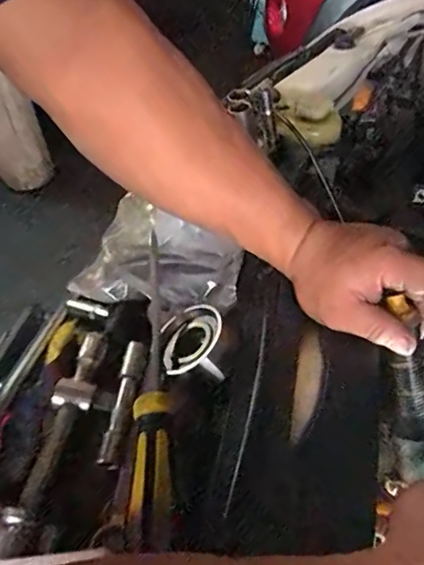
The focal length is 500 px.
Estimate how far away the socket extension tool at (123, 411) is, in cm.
35.7
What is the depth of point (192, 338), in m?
0.36
